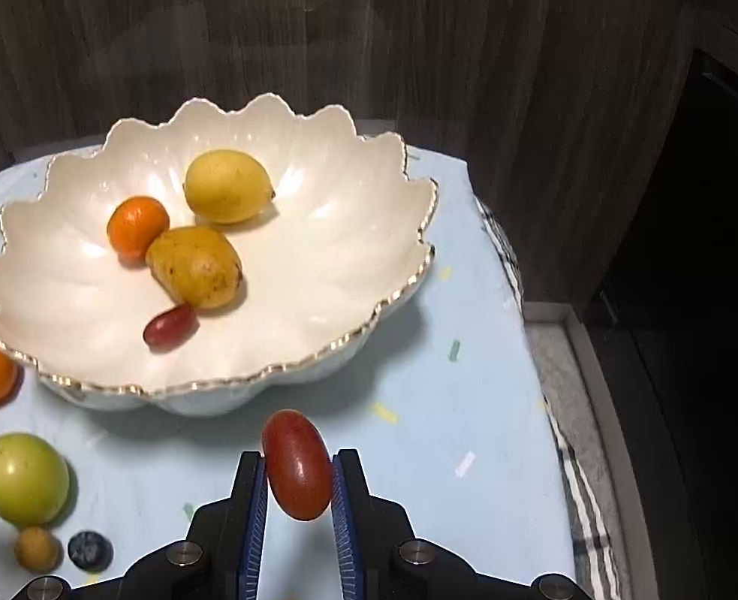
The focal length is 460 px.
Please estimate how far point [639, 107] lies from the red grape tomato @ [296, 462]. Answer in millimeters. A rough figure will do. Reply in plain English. The estimated distance from the red grape tomato @ [296, 462] to point [639, 107] is 714 mm.
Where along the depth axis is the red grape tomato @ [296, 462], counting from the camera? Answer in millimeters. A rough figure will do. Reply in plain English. The depth of the red grape tomato @ [296, 462] is 110 mm.
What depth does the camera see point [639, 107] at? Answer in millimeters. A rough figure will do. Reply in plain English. Point [639, 107] lies at roughly 569 mm from the camera.
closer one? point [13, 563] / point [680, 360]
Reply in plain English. Comparing point [13, 563] and point [680, 360], the smaller distance from the camera belongs to point [13, 563].
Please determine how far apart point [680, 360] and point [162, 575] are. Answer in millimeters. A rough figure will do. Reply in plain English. Straight-line distance, point [680, 360] to point [162, 575]: 709 mm.
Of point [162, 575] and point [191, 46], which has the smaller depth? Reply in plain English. Of point [162, 575] and point [191, 46], the one in front from the camera's view is point [162, 575].
